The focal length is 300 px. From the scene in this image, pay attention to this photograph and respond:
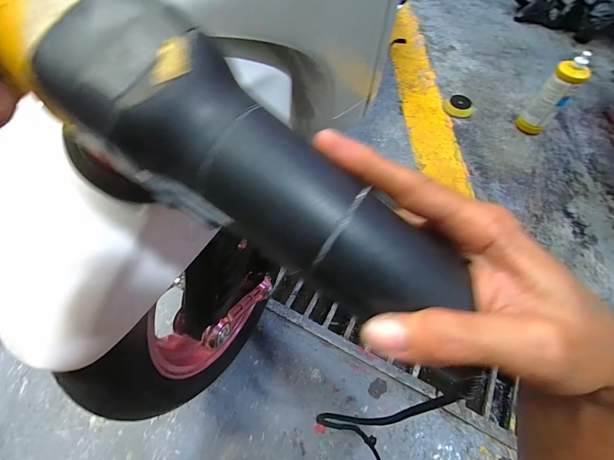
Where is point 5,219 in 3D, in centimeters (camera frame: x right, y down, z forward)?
(-21.3, -0.7, 21.2)

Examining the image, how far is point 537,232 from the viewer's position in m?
0.808

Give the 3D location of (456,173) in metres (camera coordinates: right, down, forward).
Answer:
(0.455, -0.173, 0.912)

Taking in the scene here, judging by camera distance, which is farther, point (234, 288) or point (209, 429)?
point (209, 429)

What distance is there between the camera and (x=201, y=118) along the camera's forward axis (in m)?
0.114

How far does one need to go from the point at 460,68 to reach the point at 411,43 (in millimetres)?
245

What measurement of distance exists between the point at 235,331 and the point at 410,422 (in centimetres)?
39.0

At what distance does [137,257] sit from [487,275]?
0.774 feet

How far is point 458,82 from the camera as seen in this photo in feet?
3.711

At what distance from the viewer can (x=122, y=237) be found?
22.2 centimetres

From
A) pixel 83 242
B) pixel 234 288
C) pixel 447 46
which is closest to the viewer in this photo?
pixel 83 242

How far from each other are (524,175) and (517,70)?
1.779 ft

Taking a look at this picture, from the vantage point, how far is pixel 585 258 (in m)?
0.762

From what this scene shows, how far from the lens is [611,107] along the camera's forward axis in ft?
3.304

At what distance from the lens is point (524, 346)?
109mm

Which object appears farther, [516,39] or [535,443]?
[516,39]

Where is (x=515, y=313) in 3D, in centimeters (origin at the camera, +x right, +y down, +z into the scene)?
(8.5, 3.4, 12.3)

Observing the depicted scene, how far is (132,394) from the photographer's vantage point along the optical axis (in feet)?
1.197

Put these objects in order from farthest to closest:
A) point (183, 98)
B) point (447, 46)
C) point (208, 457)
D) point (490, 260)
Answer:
point (447, 46) > point (208, 457) > point (490, 260) > point (183, 98)

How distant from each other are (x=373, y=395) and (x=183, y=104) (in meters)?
0.666

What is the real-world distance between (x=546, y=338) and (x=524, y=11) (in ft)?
6.076

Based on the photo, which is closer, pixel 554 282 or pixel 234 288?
pixel 554 282

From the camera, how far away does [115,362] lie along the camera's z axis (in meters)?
0.349
